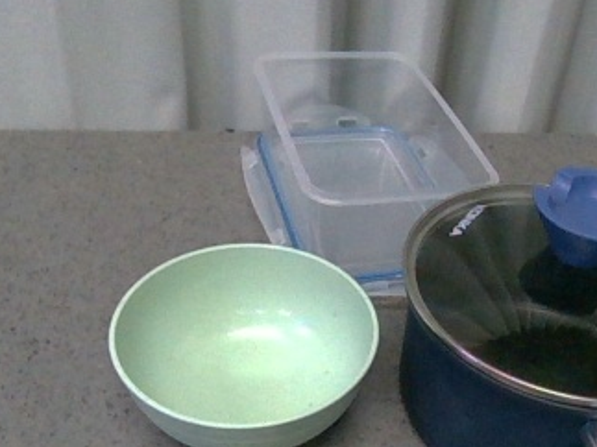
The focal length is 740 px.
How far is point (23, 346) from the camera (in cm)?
42.2
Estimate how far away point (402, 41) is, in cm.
62.6
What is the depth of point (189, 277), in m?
0.41
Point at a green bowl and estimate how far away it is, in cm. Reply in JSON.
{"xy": [243, 346], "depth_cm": 42.5}
